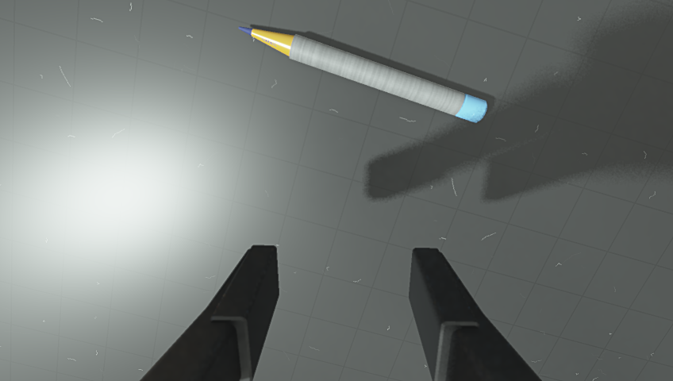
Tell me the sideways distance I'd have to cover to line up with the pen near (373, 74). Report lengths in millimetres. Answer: Roughly 11 millimetres right.
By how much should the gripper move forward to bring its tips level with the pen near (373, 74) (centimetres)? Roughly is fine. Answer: Around 5 centimetres forward.
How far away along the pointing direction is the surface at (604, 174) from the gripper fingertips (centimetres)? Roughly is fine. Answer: Looks like 6 centimetres.
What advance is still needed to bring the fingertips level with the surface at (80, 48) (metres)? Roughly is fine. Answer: About 0.06 metres.
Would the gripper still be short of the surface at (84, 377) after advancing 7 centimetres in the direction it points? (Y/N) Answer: N
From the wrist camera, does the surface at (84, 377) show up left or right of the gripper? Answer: It's left for the surface at (84, 377).
